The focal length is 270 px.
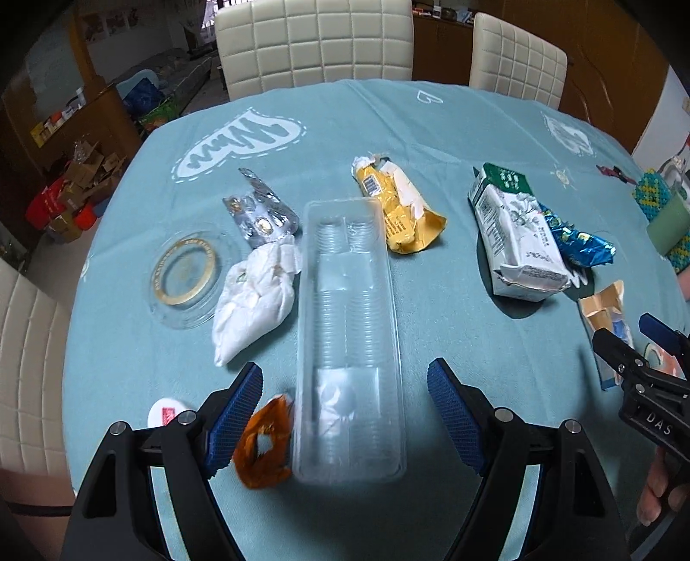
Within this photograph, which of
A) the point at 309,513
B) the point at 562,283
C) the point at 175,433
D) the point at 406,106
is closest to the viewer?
the point at 175,433

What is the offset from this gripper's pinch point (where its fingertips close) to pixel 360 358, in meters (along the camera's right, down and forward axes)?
(0.009, 0.003, 0.021)

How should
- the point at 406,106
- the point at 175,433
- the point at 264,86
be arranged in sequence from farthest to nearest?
the point at 264,86 > the point at 406,106 > the point at 175,433

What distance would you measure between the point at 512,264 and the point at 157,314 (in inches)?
9.76

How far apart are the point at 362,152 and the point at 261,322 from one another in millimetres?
197

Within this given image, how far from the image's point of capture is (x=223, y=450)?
0.067 metres

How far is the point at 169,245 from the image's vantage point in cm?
19.4

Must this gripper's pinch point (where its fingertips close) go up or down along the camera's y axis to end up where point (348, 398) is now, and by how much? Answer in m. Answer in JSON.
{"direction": "down", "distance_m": 0.025}

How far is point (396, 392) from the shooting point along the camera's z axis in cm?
14.2

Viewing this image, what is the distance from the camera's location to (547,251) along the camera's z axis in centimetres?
14.3

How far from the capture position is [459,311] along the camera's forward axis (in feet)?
0.535

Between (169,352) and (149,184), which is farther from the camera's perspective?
(149,184)

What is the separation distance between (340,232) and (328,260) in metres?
0.026

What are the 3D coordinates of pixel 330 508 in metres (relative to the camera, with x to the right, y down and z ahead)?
(-0.008, 0.120, 0.111)

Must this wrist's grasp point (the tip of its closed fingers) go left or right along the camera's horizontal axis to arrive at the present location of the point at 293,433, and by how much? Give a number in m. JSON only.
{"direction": "left", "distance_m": 0.029}

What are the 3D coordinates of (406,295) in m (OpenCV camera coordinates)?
(0.040, 0.002, 0.169)

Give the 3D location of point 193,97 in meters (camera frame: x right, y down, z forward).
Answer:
(-1.951, -2.507, 2.283)

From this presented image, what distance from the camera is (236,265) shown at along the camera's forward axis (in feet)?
0.504

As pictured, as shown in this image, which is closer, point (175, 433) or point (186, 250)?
point (175, 433)

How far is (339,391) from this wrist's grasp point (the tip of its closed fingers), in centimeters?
2.5

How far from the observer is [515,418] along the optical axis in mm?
67

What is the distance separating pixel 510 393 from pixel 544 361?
38 mm

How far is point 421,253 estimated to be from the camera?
0.601 ft

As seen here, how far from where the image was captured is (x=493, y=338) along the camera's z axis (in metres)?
0.153

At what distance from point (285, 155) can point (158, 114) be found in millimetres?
2398

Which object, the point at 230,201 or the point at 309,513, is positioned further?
the point at 230,201

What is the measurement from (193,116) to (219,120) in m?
0.096
